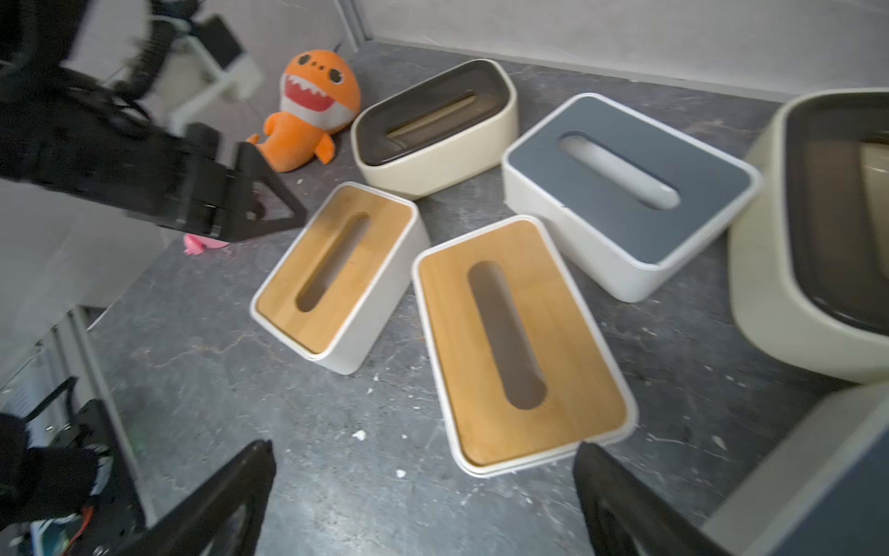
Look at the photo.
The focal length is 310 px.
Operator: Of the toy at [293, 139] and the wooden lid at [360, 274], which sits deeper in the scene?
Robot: The toy, I'd say.
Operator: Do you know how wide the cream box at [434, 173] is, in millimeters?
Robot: I'd estimate 133 millimeters.
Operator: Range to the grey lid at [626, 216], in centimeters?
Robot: Its depth is about 25.8 centimeters.
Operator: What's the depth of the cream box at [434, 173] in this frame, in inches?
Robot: About 14.6 inches.
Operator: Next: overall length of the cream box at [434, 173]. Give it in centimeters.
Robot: Roughly 19.4 centimeters at its longest.
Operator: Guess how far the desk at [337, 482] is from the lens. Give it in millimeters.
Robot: Its depth is about 286 millimeters.
